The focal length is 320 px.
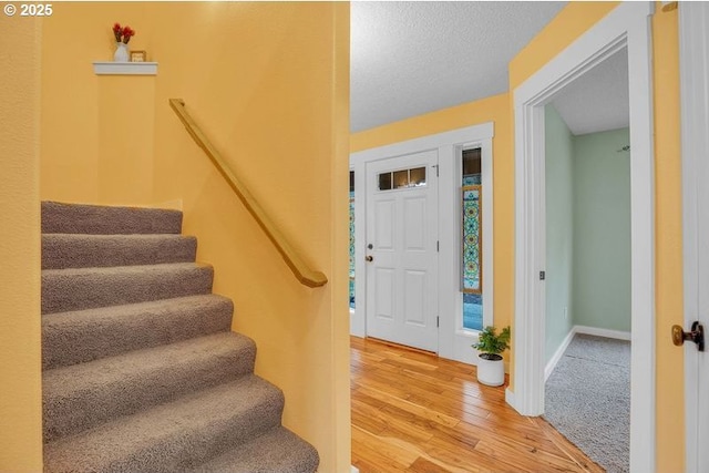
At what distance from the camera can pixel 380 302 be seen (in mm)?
3652

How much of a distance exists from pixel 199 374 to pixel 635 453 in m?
1.83

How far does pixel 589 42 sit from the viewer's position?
1.55m

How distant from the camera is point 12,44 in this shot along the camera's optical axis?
0.71m

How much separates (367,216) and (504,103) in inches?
70.9

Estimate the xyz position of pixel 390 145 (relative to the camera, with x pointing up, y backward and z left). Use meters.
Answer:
(1.04, -3.61, -0.41)

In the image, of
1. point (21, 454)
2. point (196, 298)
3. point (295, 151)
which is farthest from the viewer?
point (196, 298)

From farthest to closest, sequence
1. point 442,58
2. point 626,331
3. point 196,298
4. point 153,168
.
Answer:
1. point 626,331
2. point 153,168
3. point 442,58
4. point 196,298

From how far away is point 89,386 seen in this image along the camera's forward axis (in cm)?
115

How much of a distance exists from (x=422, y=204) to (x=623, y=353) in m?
2.58

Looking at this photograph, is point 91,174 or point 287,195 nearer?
point 287,195

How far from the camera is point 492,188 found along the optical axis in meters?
2.91

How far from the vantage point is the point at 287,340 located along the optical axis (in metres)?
1.51

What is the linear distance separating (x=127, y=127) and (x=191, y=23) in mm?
1042

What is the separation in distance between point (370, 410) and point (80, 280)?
185 cm

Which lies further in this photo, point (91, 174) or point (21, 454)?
point (91, 174)

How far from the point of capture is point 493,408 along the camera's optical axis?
7.24ft

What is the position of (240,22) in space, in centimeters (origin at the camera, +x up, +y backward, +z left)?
(121, -179, 64)

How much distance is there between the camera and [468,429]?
1.96 m

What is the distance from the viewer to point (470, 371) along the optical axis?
284 cm

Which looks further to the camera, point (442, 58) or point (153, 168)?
point (153, 168)

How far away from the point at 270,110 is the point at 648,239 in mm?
1720

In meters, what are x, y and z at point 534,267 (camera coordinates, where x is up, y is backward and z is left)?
(-0.21, -2.10, -1.20)
